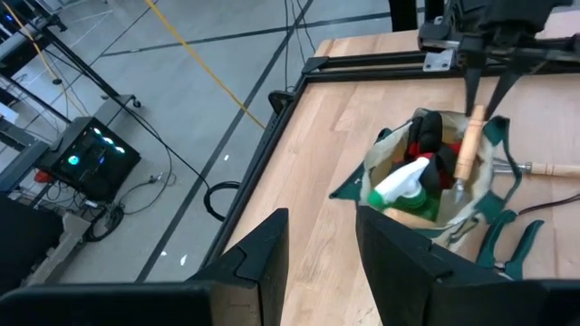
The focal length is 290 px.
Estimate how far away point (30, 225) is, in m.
1.81
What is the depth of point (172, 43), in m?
3.67
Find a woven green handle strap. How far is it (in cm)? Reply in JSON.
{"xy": [496, 135], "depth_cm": 34.5}
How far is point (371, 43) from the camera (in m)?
0.77
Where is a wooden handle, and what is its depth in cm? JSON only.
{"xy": [469, 144], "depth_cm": 34.2}
